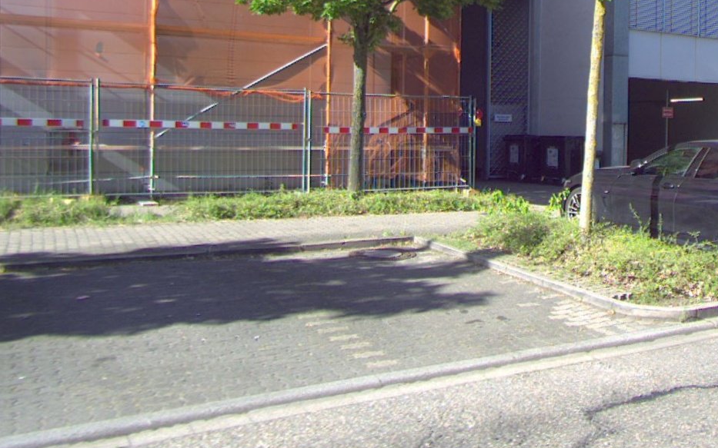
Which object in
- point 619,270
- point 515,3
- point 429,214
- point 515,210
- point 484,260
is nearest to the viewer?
point 619,270

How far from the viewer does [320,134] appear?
1613cm

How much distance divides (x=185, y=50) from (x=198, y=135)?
5.15 ft

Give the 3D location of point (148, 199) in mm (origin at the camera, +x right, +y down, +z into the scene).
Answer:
(-3331, -426, 13140)

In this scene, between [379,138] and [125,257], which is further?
[379,138]

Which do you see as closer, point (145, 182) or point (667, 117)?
point (145, 182)

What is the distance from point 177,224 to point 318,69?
21.5ft

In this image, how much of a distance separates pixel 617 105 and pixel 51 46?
12.9 m

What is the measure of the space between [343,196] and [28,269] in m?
5.24

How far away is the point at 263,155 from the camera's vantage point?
1571 centimetres

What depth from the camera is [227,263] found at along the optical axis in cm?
804

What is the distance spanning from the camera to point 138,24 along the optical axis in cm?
1402

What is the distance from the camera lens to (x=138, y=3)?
14.3 metres

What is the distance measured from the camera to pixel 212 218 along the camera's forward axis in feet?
34.8

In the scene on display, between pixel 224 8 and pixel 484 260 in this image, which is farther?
pixel 224 8

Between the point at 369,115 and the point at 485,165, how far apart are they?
7.51m

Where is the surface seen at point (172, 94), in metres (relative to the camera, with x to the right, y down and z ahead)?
(-3.43, -2.36, 14.92)

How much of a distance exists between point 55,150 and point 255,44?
3967 mm

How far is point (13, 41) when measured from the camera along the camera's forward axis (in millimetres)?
13874

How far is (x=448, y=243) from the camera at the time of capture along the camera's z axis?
8711 millimetres

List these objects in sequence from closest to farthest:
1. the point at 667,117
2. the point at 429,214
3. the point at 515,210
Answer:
the point at 515,210
the point at 429,214
the point at 667,117

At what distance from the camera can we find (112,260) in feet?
26.8

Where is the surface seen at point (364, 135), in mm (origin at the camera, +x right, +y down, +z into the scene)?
(127, -1685, 15143)
